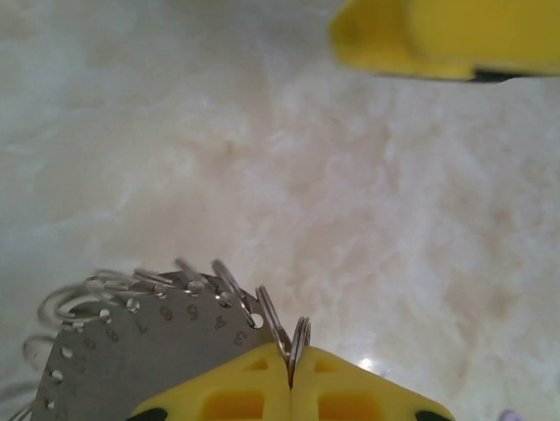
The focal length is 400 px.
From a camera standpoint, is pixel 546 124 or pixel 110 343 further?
pixel 546 124

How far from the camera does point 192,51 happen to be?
0.24m

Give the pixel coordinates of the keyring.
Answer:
[141,370]

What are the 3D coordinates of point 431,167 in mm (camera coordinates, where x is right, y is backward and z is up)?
(112, -293, 32)

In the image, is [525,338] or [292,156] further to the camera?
[525,338]

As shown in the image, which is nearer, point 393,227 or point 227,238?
point 227,238

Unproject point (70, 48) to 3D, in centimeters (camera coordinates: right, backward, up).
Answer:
(-11.1, -21.6, 8.6)

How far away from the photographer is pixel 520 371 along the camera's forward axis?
260mm

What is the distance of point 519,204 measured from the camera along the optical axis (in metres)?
0.32

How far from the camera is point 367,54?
14.3cm

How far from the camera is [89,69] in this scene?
216 mm

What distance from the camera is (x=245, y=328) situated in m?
0.10

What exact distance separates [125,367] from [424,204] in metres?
0.23

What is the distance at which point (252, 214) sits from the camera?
0.735 feet

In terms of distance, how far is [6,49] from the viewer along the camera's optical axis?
20.3 centimetres

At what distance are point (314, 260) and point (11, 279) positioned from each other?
0.15 meters

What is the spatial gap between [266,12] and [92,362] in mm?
250
